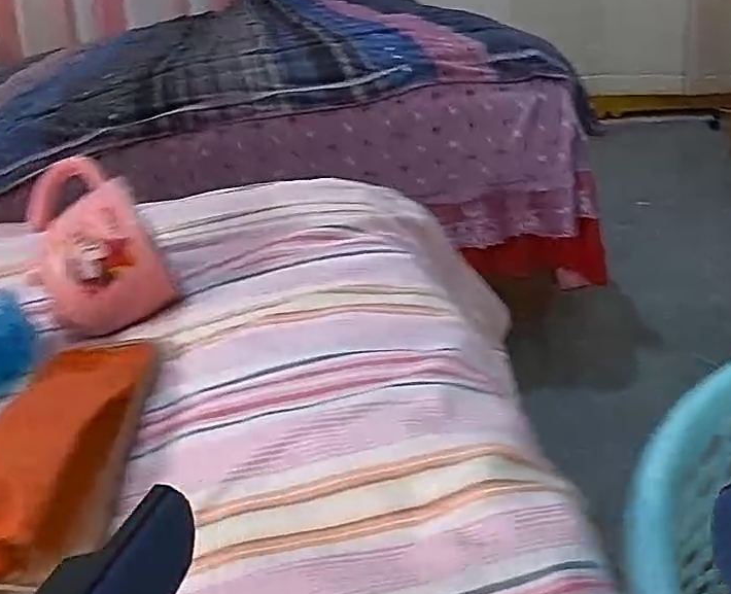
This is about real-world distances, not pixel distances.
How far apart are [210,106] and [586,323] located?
2.552 feet

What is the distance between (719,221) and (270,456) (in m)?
1.600

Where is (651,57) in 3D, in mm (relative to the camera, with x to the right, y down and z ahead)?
(1136, -994, 2278)

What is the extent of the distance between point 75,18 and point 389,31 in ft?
6.973

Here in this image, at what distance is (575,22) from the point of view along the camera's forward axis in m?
2.191

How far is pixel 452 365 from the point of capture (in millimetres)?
281

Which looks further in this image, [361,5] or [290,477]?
[361,5]

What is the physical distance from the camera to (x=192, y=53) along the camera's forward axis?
110.8cm

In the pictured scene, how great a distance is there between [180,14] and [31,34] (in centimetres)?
72.0

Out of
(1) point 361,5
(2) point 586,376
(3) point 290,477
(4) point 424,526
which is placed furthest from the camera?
(1) point 361,5

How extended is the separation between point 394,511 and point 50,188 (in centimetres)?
27.5

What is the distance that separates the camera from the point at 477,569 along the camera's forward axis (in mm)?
186

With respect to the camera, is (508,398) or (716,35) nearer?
(508,398)

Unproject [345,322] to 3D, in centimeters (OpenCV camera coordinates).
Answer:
(-1.0, 1.2, 31.0)

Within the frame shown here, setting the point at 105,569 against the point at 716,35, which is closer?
the point at 105,569

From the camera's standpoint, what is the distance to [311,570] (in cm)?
19.4

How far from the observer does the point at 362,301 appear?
33.0 centimetres

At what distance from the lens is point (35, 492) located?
20.3 cm

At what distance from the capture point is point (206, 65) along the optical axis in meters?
0.962

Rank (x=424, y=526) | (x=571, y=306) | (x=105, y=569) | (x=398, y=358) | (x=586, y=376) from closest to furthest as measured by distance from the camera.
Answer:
(x=105, y=569)
(x=424, y=526)
(x=398, y=358)
(x=586, y=376)
(x=571, y=306)

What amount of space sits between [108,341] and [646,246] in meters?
1.344

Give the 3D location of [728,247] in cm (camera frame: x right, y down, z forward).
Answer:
(87.4, -12.6, 136.3)

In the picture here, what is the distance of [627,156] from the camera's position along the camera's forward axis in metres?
1.957
